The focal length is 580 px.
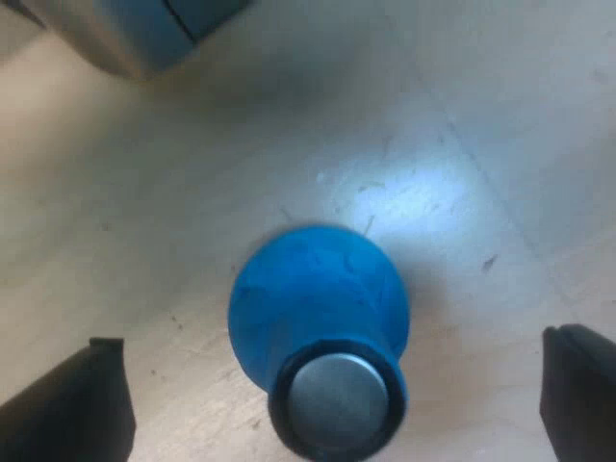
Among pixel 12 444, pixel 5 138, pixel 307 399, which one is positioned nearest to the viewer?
pixel 12 444

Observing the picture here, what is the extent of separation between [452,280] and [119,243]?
95mm

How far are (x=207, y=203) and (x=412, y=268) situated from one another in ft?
0.200

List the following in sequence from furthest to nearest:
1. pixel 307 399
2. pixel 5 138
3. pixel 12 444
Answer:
pixel 5 138
pixel 307 399
pixel 12 444

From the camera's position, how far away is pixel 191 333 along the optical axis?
0.549ft

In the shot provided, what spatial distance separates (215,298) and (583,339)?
0.318 ft

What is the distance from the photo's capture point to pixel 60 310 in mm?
164

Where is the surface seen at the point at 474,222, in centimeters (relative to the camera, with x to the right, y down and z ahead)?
(4.6, -0.7, 16.7)

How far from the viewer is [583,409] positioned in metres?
0.102

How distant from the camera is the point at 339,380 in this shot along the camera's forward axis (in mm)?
100

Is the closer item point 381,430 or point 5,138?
point 381,430

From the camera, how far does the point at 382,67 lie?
0.518 ft

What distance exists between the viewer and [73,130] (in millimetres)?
156

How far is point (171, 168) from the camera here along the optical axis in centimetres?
15.9

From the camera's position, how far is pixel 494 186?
16.6 cm

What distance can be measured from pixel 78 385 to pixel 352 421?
0.152ft

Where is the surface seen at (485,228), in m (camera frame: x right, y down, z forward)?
(0.049, -0.005, 0.168)

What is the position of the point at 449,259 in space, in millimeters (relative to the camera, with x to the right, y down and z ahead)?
(38, 4, 169)

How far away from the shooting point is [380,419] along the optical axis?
0.101 m

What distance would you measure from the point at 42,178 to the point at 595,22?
0.509 ft

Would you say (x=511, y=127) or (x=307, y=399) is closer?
(x=307, y=399)

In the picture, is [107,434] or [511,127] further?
[511,127]

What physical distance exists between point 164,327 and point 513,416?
0.107m
